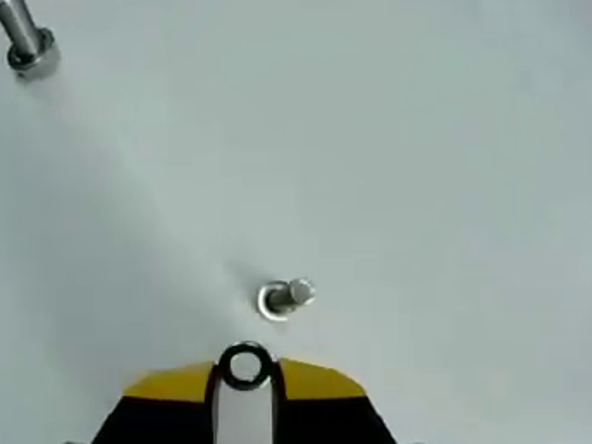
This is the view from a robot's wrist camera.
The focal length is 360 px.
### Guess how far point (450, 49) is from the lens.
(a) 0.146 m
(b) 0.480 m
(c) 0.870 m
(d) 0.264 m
(d) 0.264 m

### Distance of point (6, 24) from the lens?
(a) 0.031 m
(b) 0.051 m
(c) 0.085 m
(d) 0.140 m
(d) 0.140 m

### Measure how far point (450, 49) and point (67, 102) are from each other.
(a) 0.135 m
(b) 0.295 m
(b) 0.295 m

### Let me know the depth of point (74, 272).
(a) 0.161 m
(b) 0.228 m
(a) 0.161 m

